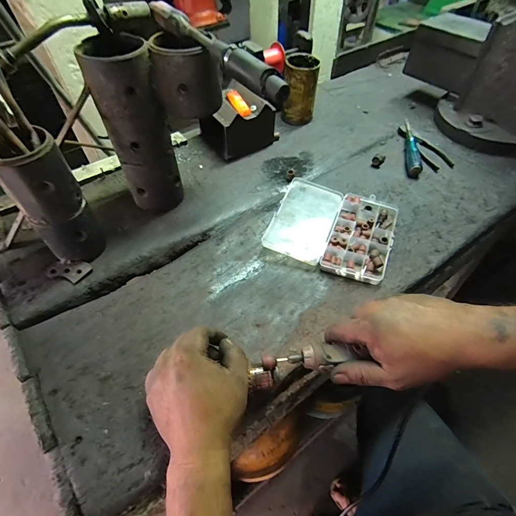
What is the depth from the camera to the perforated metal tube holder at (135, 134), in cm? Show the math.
Opposite edges: (103, 37), (163, 213)
Physical span parallel to the image plane ≈ 29.0 cm
Apparent span = √((163 - 103)² + (213 - 37)²) = 186 px
Focal length ≈ 310 px
Depth = focal length · physical span / apparent span = 310 · 29.0 / 186 = 48.3 cm
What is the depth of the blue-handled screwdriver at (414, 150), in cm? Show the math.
Opposite edges: (407, 120), (413, 179)
Physical span parallel to the image plane ≈ 12.4 cm
Apparent span = √((413 - 407)² + (179 - 120)²) = 59 px
Depth = focal length · physical span / apparent span = 310 · 12.4 / 59 = 65.2 cm
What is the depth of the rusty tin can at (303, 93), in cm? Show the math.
Opposite edges: (304, 52), (296, 125)
Physical span parallel to the image plane ≈ 16.6 cm
Apparent span = √((304 - 296)² + (125 - 52)²) = 73 px
Depth = focal length · physical span / apparent span = 310 · 16.6 / 73 = 70.5 cm
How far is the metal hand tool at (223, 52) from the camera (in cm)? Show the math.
Opposite edges: (150, 2), (288, 97)
Physical span parallel to the image plane ≈ 20.1 cm
Apparent span = √((288 - 150)² + (97 - 2)²) = 168 px
Depth = focal length · physical span / apparent span = 310 · 20.1 / 168 = 37.1 cm
